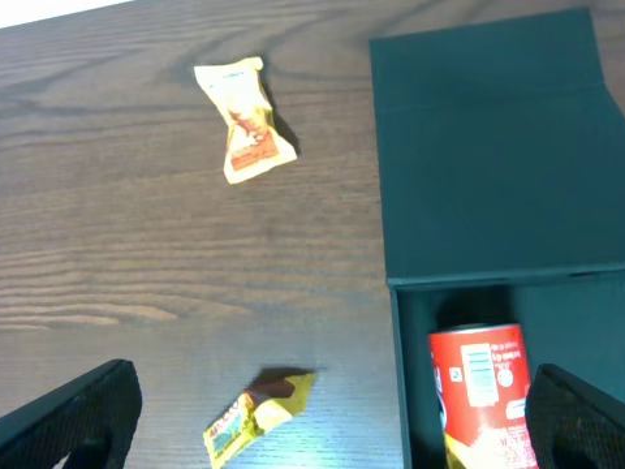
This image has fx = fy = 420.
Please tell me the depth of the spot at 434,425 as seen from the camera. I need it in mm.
~337 mm

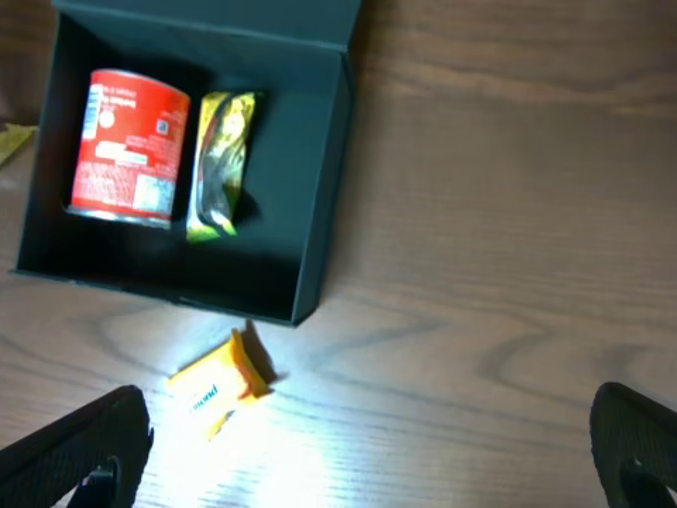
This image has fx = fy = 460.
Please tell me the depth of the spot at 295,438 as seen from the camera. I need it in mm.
~377 mm

